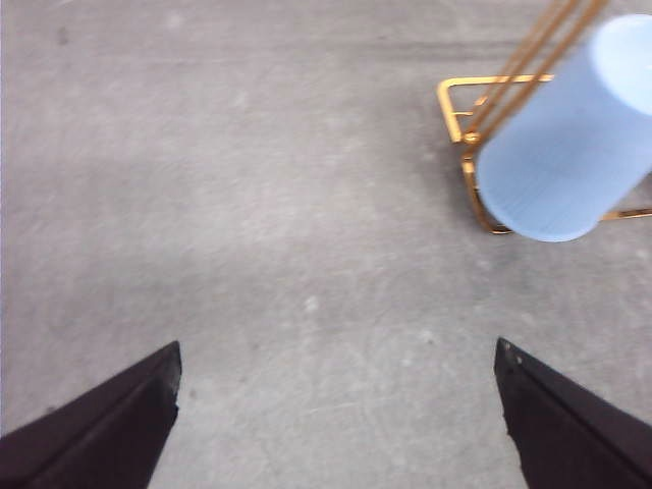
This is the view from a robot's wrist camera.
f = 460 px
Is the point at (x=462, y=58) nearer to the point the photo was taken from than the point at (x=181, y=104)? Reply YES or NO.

NO

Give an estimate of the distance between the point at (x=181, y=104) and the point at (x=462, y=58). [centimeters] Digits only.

22.8

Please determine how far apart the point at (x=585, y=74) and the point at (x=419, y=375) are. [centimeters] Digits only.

18.8

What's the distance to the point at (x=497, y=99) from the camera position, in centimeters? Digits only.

30.1

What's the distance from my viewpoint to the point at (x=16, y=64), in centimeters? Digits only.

31.5

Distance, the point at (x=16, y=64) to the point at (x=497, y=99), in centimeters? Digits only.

32.4

